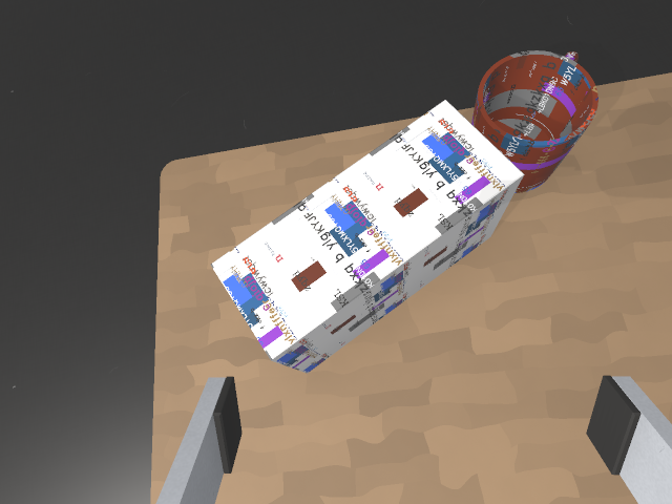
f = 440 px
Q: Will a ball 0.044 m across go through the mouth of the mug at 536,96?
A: Yep
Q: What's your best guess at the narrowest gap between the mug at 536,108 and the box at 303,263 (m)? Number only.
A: 0.026
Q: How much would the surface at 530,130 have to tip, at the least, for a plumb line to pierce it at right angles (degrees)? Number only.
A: 1
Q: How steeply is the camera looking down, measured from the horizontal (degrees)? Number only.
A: 69
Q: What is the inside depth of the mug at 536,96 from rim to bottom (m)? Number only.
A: 0.080
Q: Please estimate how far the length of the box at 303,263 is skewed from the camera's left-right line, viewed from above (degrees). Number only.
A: 35
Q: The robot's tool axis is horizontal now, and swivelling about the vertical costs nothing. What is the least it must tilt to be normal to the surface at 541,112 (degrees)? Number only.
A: 3
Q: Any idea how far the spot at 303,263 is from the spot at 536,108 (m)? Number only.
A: 0.274
